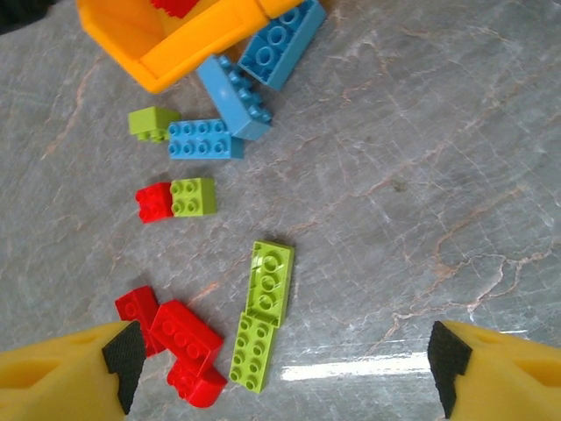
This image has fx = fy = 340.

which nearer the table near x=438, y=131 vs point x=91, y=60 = table near x=438, y=131
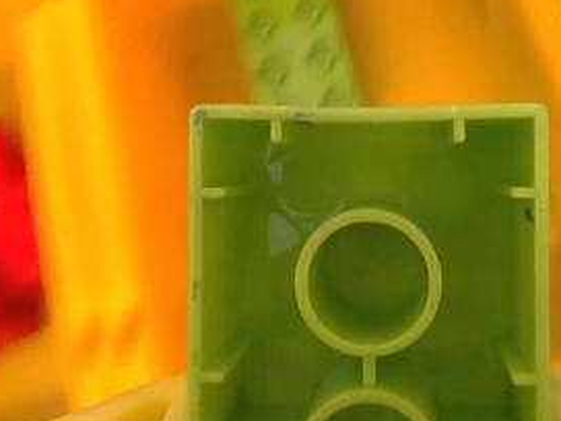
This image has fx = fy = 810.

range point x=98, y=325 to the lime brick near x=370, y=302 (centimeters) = 11.9
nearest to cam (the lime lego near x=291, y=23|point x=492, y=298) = point x=492, y=298
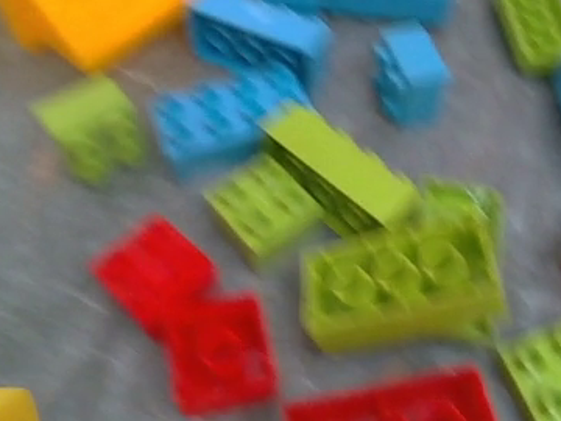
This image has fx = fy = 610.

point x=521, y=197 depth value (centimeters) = 25.6
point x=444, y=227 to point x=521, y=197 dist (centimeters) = 7.0
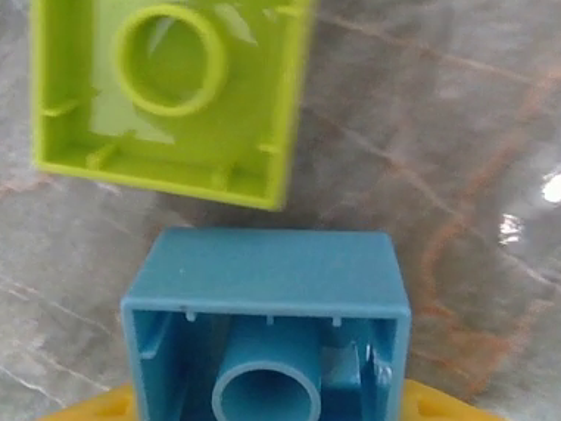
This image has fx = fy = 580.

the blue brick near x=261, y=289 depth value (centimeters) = 6.8
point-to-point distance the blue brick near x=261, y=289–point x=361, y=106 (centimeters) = 3.0
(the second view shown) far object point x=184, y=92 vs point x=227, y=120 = point x=184, y=92
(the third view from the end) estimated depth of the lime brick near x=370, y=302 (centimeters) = 7.9
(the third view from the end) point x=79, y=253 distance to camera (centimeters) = 19.1
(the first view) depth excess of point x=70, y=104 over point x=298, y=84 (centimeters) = 12.1
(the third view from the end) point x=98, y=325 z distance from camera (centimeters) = 18.7
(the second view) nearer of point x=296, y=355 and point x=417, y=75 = point x=296, y=355
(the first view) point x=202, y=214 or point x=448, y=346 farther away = point x=202, y=214
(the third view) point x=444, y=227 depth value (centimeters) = 20.6
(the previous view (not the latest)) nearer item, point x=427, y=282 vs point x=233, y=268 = point x=427, y=282
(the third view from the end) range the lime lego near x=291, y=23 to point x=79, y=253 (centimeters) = 10.0
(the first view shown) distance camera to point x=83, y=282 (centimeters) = 39.2
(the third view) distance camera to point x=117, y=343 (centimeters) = 22.7
